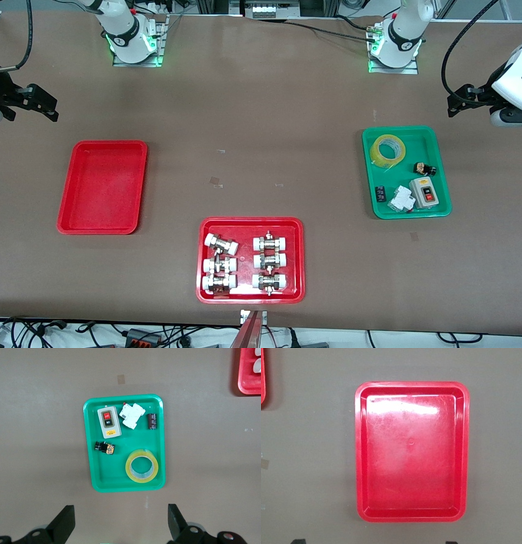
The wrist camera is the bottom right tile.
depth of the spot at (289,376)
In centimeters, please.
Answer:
57.6 cm
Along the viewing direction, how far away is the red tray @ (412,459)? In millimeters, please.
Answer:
585 mm
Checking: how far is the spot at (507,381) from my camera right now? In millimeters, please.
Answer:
573 mm
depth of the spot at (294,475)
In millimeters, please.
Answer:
590 mm
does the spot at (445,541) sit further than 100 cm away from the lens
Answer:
No
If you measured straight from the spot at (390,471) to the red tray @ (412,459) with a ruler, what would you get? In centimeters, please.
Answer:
6.1 cm
